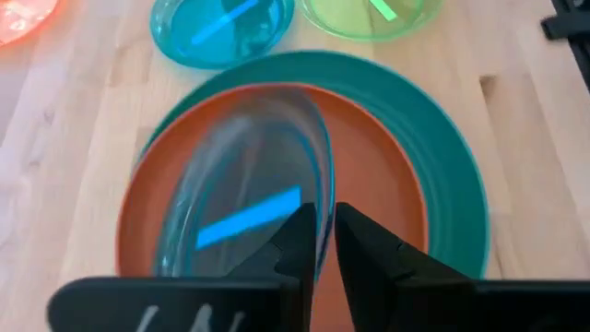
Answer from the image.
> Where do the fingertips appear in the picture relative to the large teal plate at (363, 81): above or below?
Below
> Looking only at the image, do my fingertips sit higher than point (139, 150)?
No
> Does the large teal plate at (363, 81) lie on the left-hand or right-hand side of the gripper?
Right
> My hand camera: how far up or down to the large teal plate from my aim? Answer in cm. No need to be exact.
4 centimetres up
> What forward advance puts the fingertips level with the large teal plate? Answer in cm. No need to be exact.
Around 15 centimetres
